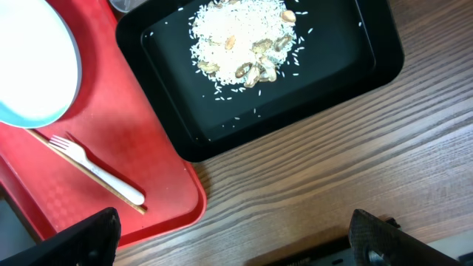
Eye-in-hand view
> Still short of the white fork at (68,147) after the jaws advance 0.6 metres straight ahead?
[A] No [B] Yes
[A] No
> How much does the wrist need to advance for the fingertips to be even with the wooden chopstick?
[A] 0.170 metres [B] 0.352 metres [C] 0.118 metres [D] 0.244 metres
[D] 0.244 metres
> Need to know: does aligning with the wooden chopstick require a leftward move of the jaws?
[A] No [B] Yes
[B] Yes
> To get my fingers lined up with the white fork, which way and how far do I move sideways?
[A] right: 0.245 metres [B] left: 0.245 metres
[B] left: 0.245 metres
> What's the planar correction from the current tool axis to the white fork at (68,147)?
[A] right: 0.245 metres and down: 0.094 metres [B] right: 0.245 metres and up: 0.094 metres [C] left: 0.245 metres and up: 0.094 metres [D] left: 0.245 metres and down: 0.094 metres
[D] left: 0.245 metres and down: 0.094 metres
